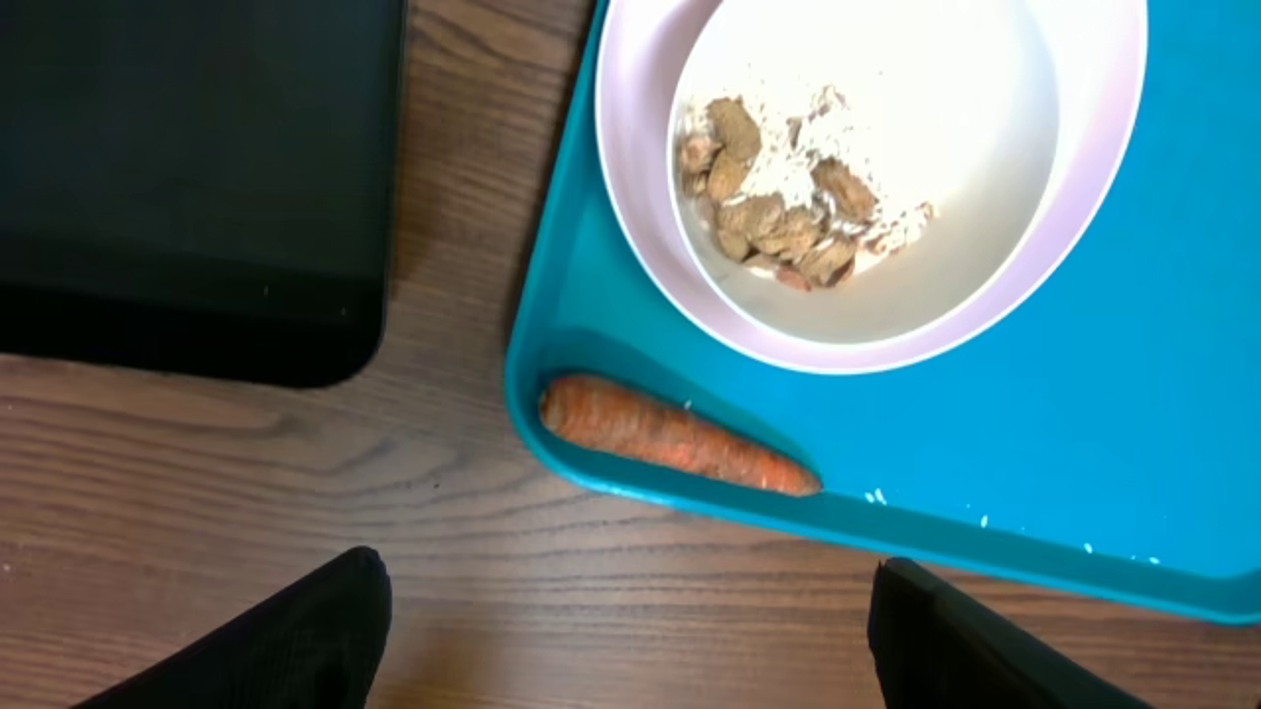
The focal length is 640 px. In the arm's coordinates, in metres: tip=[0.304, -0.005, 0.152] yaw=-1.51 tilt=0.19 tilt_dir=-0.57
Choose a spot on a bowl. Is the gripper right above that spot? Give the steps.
Bowl: at (1057, 146)
Going straight down, the gripper lands at: (583, 320)
Offset right in the picture: about 0.141 m
Offset up in the picture: about 0.066 m
Picture right, in the arm's axes = (cos(yaw), sin(yaw)) = (cos(-1.51), sin(-1.51)) = (0.061, -0.998)
Picture up, in the arm's axes = (-sin(yaw), cos(yaw)) = (0.998, 0.061)
Move = offset right * picture right + offset up * picture up = 0.141 * (0.061, -0.998) + 0.066 * (0.998, 0.061) = (0.074, -0.137) m
New position = tip + move = (0.304, -0.005) + (0.074, -0.137) = (0.378, -0.142) m
Distance to move = sqrt(0.074^2 + (-0.137)^2) = 0.156 m
Lined up (within 0.02 m)? 0.156 >= 0.02, so no
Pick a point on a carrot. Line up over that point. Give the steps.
Carrot: at (601, 416)
Going straight down, the gripper lands at: (583, 320)
Offset right in the picture: about 0.004 m
Offset up in the picture: about -0.028 m
Picture right, in the arm's axes = (cos(yaw), sin(yaw)) = (cos(-1.51), sin(-1.51)) = (0.061, -0.998)
Picture up, in the arm's axes = (-sin(yaw), cos(yaw)) = (0.998, 0.061)
Move = offset right * picture right + offset up * picture up = 0.004 * (0.061, -0.998) + (-0.028) * (0.998, 0.061) = (-0.028, -0.006) m
New position = tip + move = (0.304, -0.005) + (-0.028, -0.006) = (0.276, -0.011) m
Distance to move = sqrt((-0.028)^2 + (-0.006)^2) = 0.029 m
Lined up before the move (within 0.02 m)? 0.029 >= 0.02, so no
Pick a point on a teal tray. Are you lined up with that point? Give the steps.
Teal tray: at (1053, 450)
Going straight down, the gripper lands at: (583, 320)
Offset right in the picture: about 0.212 m
Offset up in the picture: about -0.064 m
Picture right, in the arm's axes = (cos(yaw), sin(yaw)) = (cos(-1.51), sin(-1.51)) = (0.061, -0.998)
Picture up, in the arm's axes = (-sin(yaw), cos(yaw)) = (0.998, 0.061)
Move = offset right * picture right + offset up * picture up = 0.212 * (0.061, -0.998) + (-0.064) * (0.998, 0.061) = (-0.051, -0.215) m
New position = tip + move = (0.304, -0.005) + (-0.051, -0.215) = (0.253, -0.220) m
Distance to move = sqrt((-0.051)^2 + (-0.215)^2) = 0.221 m
Lined up (within 0.02 m)? 0.221 >= 0.02, so no
